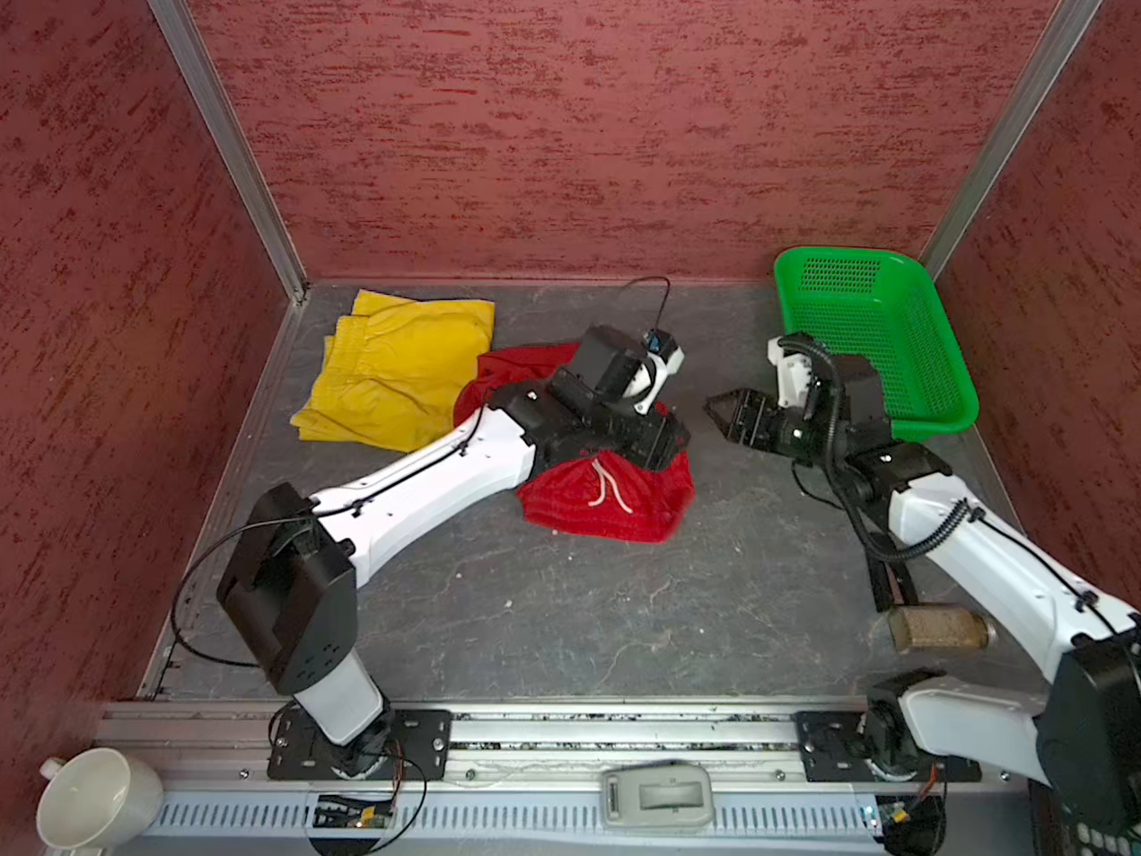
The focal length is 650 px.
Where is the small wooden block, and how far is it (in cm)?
(912, 627), 80.0 cm
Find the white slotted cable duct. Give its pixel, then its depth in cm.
(783, 809), 72.1 cm
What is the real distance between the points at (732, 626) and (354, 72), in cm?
93.6
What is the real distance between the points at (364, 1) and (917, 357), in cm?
100.8
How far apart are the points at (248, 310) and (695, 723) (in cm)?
93.1
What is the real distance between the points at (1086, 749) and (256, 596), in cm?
57.7
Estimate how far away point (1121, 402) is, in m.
0.812
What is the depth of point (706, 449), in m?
1.008
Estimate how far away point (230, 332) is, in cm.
104.8
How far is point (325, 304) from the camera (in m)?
1.206
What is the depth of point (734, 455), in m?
1.005
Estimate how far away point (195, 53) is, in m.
0.906
